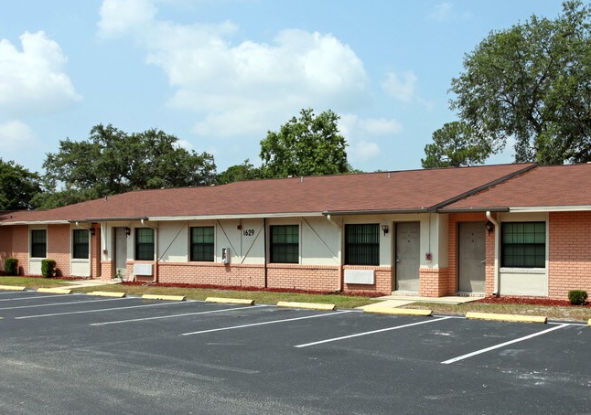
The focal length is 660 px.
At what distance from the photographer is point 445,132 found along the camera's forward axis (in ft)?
227

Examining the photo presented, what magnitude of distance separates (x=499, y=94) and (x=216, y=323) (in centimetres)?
3397

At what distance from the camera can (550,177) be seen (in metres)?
20.7

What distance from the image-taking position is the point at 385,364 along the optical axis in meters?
9.75

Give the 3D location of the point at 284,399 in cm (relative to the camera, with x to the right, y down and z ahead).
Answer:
(-13, 224, 765)

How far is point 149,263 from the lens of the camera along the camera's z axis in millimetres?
27079

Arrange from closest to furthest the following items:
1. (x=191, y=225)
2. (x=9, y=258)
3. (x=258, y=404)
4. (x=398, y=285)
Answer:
(x=258, y=404)
(x=398, y=285)
(x=191, y=225)
(x=9, y=258)

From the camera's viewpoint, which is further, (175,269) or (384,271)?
(175,269)

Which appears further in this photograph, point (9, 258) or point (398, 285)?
point (9, 258)

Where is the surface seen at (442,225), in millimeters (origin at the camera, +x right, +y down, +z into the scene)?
(4422, 533, 19517)

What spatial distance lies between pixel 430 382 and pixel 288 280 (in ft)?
48.1

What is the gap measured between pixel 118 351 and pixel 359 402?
537cm

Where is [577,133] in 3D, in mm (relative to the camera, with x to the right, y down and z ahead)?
(18138, -4769, 41061)

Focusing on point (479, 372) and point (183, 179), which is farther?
point (183, 179)

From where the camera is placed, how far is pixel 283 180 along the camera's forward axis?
29.8m

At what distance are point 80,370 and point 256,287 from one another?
1417cm

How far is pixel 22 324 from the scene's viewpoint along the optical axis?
15.3 meters

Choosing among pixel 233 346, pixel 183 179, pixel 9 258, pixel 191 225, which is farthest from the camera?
pixel 183 179

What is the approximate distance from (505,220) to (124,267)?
1711cm

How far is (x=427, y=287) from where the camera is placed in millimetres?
19418

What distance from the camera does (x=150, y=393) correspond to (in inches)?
320

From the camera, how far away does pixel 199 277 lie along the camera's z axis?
25.6m

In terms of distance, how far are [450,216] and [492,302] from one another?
3.26 meters
